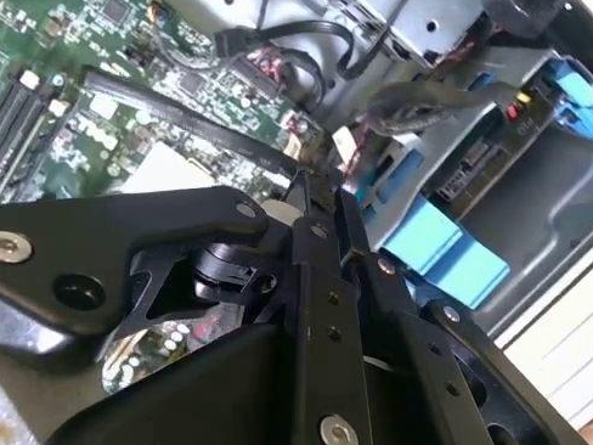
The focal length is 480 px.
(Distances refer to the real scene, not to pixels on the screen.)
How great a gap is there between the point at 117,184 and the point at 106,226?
10.13 inches

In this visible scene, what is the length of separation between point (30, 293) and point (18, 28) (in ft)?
0.938

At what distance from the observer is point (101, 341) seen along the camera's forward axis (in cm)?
6.7

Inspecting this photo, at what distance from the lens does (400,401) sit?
0.083m

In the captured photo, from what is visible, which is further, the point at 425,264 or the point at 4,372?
the point at 425,264

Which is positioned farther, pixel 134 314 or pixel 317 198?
pixel 317 198

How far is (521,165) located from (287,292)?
22.1 centimetres

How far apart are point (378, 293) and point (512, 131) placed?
0.105m

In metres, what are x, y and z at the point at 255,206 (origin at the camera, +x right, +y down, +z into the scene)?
(-0.010, -0.004, 0.116)

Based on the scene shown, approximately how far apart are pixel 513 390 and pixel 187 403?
6.6cm

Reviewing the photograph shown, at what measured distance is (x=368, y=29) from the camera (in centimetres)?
26.5

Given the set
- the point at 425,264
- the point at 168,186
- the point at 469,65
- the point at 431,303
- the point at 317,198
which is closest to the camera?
the point at 431,303

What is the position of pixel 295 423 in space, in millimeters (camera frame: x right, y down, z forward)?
(0, 26, 63)

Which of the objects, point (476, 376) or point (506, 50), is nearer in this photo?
point (476, 376)

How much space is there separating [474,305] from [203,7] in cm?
23.5

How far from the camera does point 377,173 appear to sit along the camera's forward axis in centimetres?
24.2

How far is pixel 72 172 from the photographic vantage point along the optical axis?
0.319 metres

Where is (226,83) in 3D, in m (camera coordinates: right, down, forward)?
(-0.044, -0.087, 0.303)

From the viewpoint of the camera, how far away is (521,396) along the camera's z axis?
3.70 inches

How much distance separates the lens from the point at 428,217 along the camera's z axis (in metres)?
0.197

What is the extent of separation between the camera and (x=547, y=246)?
219mm

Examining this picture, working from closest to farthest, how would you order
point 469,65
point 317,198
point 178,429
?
point 178,429 → point 317,198 → point 469,65

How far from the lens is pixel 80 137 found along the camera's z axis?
31.1 cm
